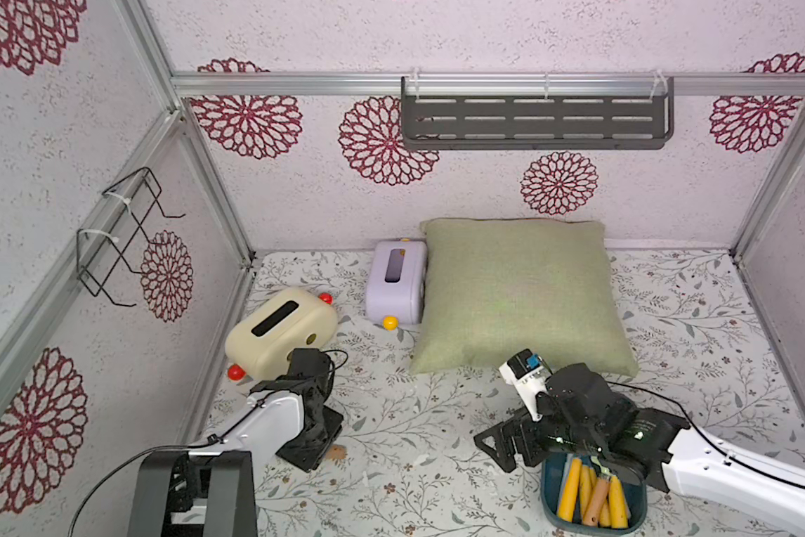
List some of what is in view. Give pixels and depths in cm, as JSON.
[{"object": "purple toy toaster box", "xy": [398, 273], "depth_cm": 106.1}]
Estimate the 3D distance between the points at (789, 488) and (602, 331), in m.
0.51
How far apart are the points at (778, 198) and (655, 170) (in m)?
0.28
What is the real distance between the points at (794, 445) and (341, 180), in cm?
102.5
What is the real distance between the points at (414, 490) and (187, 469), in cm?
46.5
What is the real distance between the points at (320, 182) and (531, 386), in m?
0.70
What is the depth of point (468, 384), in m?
1.02
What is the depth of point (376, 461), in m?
0.92
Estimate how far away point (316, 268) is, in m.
1.21
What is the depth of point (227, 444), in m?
0.51
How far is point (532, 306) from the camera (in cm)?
97.2
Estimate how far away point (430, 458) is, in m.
0.92
